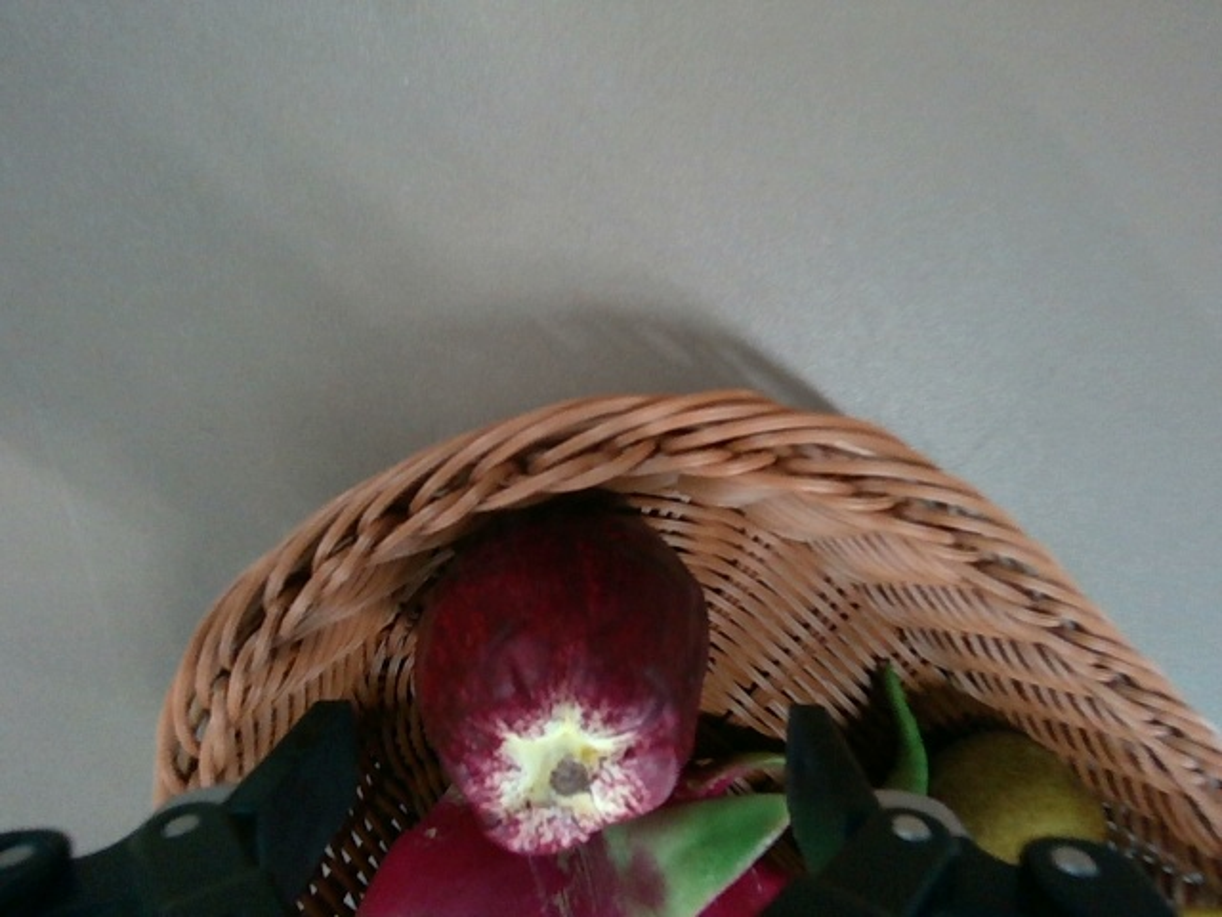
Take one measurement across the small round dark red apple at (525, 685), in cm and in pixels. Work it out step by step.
Real size: about 6.8 cm
Endpoints: (426, 733), (703, 601)
Size in pixels = sqrt((703 - 426)^2 + (733 - 601)^2) = 307 px
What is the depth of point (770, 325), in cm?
21.2
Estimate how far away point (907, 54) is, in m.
0.191
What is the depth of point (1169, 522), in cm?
24.1
